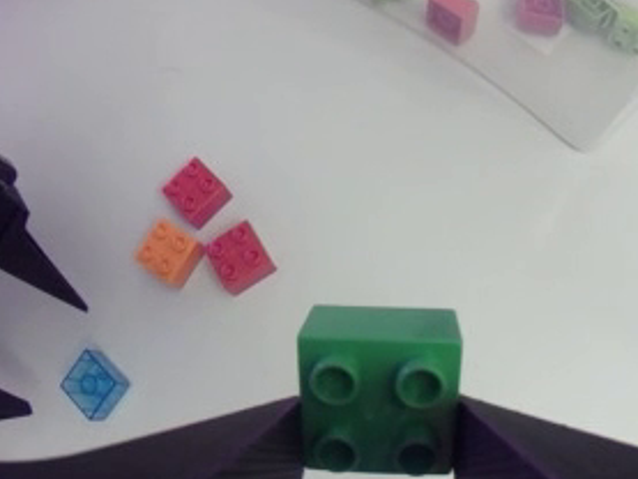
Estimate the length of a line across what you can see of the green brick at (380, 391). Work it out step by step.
Real span: about 3.3 cm
Edge pixels: (380, 307), (380, 473)
Apparent span = 473 - 307 = 166 px
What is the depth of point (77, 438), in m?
0.289
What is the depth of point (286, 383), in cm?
29.8
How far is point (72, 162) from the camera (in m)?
0.336
